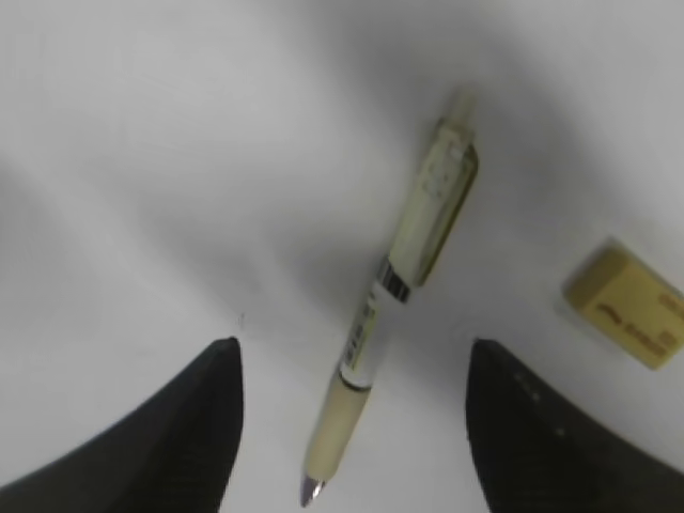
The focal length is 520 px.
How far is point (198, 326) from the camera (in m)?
0.171
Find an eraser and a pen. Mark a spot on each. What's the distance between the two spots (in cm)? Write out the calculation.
Eraser: at (627, 317), depth: about 15.7 cm
Pen: at (401, 284), depth: about 15.7 cm
Difference in the image plane: about 6.8 cm
Depth difference = 15.7 - 15.7 = 0.0 cm
Distance = sqrt(difference in the image plane^2 + depth difference^2) = sqrt(6.8^2 + 0.0^2) = 6.8 cm
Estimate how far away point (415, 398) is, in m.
0.180
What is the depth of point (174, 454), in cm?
7.9
